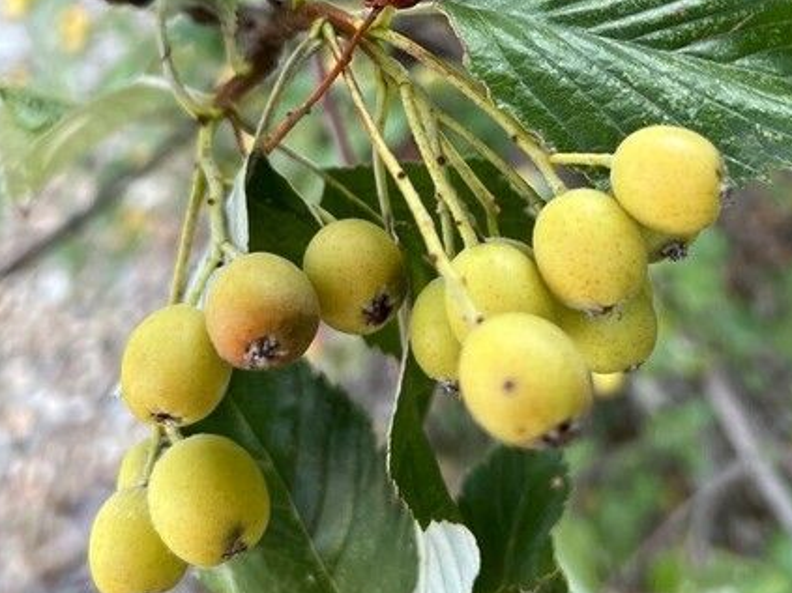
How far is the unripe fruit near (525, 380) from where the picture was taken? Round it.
16cm
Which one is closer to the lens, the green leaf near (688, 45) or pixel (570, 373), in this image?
pixel (570, 373)
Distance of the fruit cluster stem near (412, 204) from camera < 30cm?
yes
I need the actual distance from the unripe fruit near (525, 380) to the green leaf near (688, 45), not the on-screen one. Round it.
5cm
